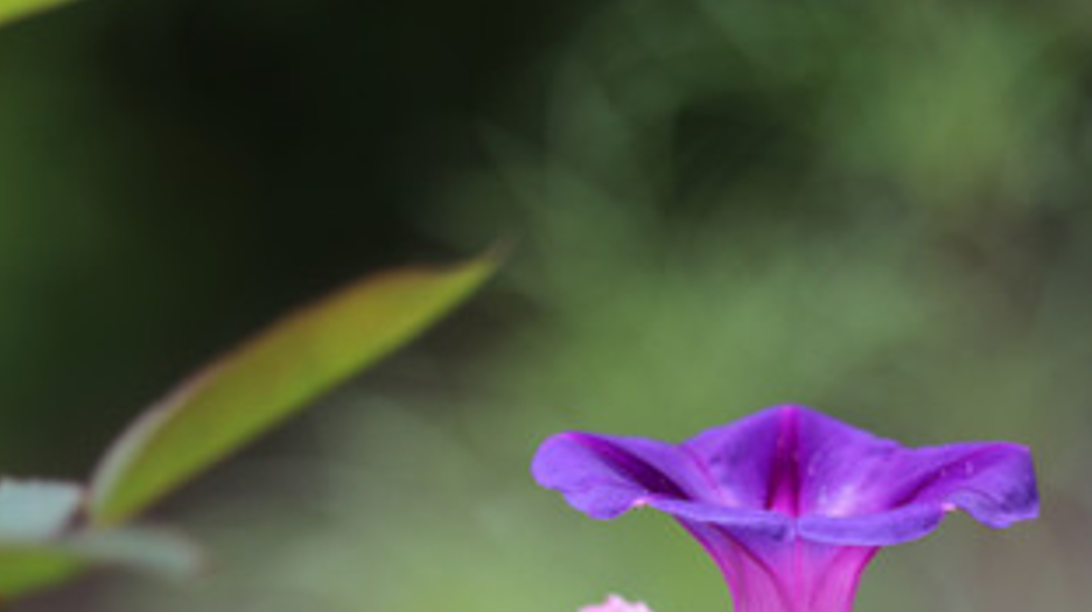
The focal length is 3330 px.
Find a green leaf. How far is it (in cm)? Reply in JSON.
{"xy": [271, 382], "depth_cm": 33.8}
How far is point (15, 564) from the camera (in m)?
0.298
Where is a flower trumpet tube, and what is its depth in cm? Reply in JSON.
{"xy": [789, 554], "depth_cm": 36.3}
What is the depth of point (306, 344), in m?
0.339
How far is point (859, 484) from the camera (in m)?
0.371
